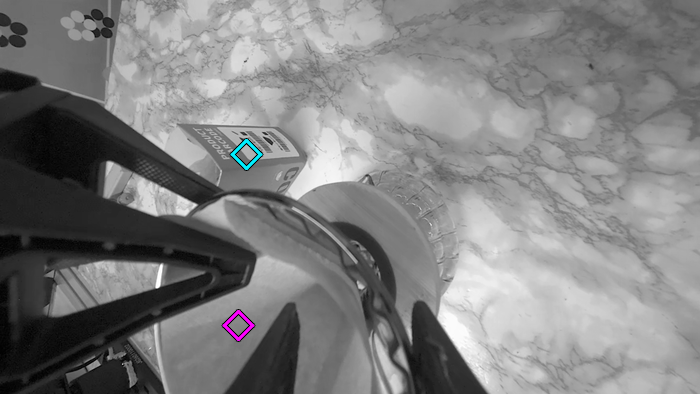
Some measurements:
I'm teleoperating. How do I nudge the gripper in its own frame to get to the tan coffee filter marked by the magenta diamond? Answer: About 51 mm left, 28 mm down and 16 mm forward.
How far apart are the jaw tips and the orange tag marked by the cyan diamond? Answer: About 158 mm straight-line.
